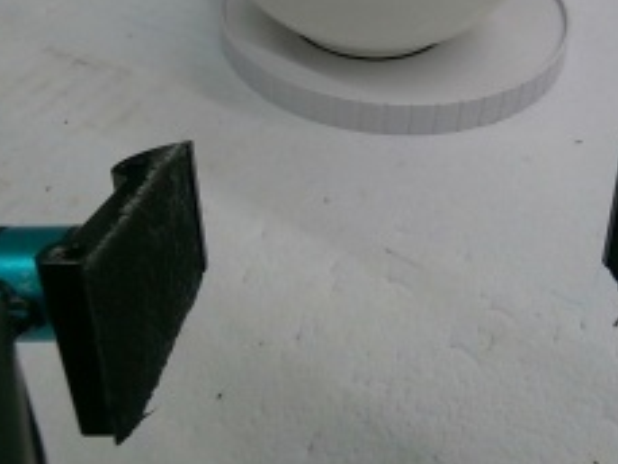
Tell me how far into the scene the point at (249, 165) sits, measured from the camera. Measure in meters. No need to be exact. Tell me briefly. Close to 0.22 m.
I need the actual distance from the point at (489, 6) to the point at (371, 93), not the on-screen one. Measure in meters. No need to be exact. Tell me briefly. approx 0.06 m
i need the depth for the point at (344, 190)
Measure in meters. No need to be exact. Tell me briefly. It's roughly 0.21 m from the lens.
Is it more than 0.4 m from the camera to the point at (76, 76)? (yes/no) No.
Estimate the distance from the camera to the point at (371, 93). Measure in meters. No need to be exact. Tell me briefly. The depth is 0.23 m.
